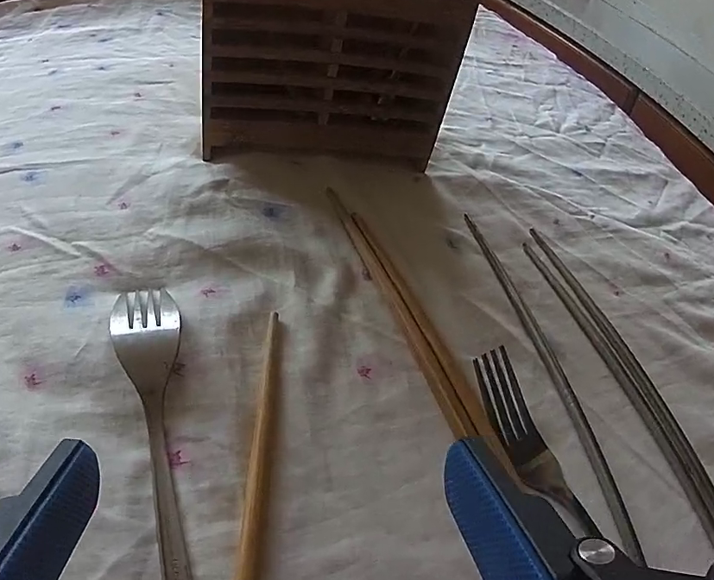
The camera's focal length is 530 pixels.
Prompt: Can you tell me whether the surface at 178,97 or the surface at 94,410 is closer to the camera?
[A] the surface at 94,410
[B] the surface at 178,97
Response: [A] the surface at 94,410

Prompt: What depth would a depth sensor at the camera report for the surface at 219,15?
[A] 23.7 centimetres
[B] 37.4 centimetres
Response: [A] 23.7 centimetres

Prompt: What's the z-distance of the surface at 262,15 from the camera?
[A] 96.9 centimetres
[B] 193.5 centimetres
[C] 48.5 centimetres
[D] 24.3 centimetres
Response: [D] 24.3 centimetres

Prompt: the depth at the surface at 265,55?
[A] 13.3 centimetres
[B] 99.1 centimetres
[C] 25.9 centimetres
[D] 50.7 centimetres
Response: [C] 25.9 centimetres

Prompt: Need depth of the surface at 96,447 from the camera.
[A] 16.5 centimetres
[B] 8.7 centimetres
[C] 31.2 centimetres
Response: [A] 16.5 centimetres

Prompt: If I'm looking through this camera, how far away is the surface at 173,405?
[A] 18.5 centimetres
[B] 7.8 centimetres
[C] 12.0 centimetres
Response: [A] 18.5 centimetres

